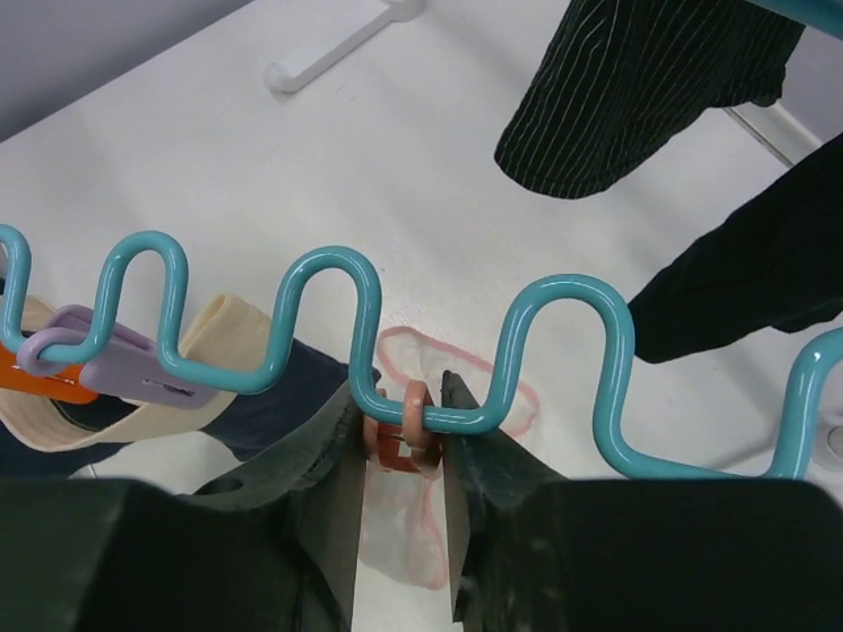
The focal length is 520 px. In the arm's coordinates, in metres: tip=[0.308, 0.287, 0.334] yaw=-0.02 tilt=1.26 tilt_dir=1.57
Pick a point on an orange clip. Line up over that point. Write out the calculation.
Orange clip: at (62, 387)
Where the gripper would land: (406, 386)
Offset right in the picture: about -0.136 m
Offset up in the picture: about 0.013 m
Picture right, in the arm's axes = (cos(yaw), sin(yaw)) = (cos(-0.02), sin(-0.02)) = (1.000, -0.020)
Picture up, in the arm's axes = (-sin(yaw), cos(yaw)) = (0.020, 1.000)
Move = offset right * picture right + offset up * picture up = -0.136 * (1.000, -0.020) + 0.013 * (0.020, 1.000) = (-0.136, 0.016) m
Target = tip + move = (0.308, 0.287) + (-0.136, 0.016) = (0.172, 0.303) m
Length of the move = sqrt((-0.136)^2 + 0.016^2) = 0.137 m
Lined up before moving (within 0.02 m)? 0.137 >= 0.02, so no
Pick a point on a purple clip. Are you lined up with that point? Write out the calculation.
Purple clip: at (127, 371)
Where the gripper would land: (406, 386)
Offset right in the picture: about -0.098 m
Offset up in the picture: about 0.012 m
Picture right, in the arm's axes = (cos(yaw), sin(yaw)) = (cos(-0.02), sin(-0.02)) = (1.000, -0.020)
Picture up, in the arm's axes = (-sin(yaw), cos(yaw)) = (0.020, 1.000)
Move = offset right * picture right + offset up * picture up = -0.098 * (1.000, -0.020) + 0.012 * (0.020, 1.000) = (-0.098, 0.014) m
Target = tip + move = (0.308, 0.287) + (-0.098, 0.014) = (0.210, 0.301) m
Length of the move = sqrt((-0.098)^2 + 0.014^2) = 0.099 m
Lined up (within 0.02 m)? 0.099 >= 0.02, so no
